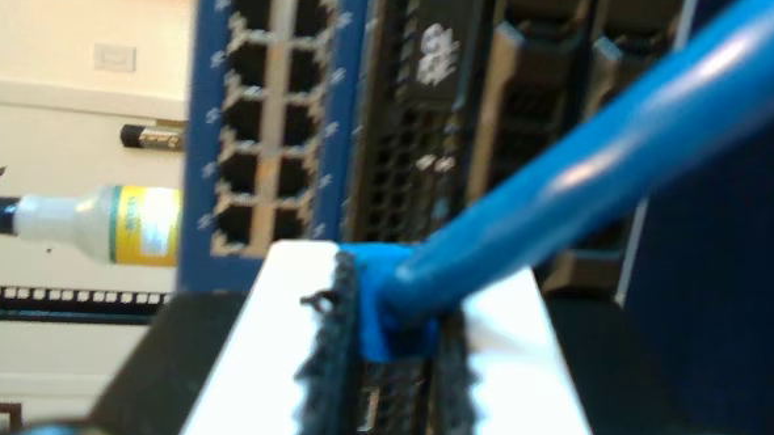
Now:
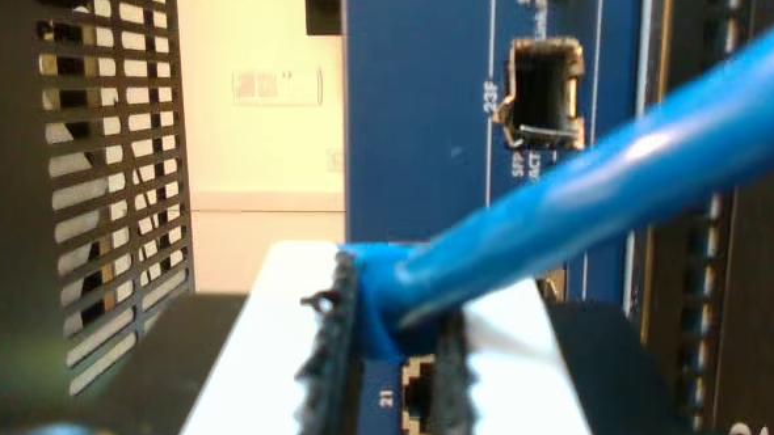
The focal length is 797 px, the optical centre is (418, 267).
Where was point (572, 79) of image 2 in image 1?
out of view
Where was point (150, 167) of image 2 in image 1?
out of view
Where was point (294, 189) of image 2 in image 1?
[56, 84]
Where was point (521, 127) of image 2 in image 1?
out of view
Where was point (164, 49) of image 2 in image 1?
out of view
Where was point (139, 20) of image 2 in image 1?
out of view
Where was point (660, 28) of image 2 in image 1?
out of view
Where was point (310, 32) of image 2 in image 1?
out of view
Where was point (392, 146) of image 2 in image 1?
out of view
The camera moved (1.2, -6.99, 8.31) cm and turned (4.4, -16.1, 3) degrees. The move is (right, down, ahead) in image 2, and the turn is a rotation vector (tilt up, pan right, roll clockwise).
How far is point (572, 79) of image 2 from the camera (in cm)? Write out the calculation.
Same point in image 1: out of view, so can't triangulate
Depth ≈ 12.2 cm
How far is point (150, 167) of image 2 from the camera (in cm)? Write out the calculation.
Same point in image 1: out of view, so can't triangulate
Depth ≈ 47.6 cm
